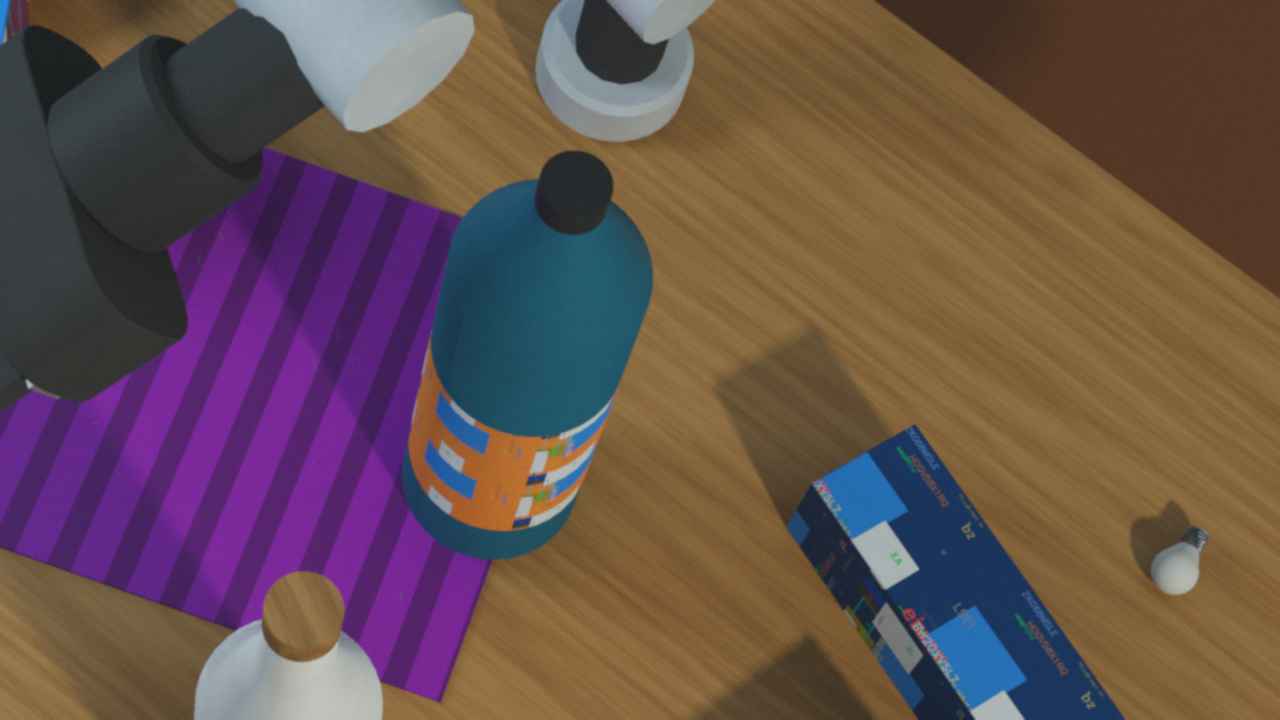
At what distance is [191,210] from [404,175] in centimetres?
42.5

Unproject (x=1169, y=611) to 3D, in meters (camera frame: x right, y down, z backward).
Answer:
(0.269, 0.128, -1.438)

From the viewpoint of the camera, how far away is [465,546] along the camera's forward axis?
4.520ft

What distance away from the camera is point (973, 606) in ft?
4.45

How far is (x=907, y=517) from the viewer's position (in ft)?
4.49

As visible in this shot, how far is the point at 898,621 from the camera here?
53.42 inches

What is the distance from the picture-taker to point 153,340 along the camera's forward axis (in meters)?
1.05

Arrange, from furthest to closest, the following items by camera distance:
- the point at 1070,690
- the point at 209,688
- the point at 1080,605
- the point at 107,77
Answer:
the point at 1080,605
the point at 1070,690
the point at 209,688
the point at 107,77

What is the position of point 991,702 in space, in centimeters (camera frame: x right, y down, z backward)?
(16.6, 16.2, -133.6)

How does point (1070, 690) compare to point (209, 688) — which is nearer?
point (209, 688)

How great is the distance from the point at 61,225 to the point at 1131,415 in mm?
649

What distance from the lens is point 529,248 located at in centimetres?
115.1

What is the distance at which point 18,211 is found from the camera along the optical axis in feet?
3.46

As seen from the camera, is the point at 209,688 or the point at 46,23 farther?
the point at 46,23

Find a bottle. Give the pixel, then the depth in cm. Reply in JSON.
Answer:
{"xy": [524, 359], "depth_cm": 117.9}

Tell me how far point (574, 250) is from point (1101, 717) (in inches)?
14.94

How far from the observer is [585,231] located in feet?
3.73

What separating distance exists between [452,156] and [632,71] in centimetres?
10.5
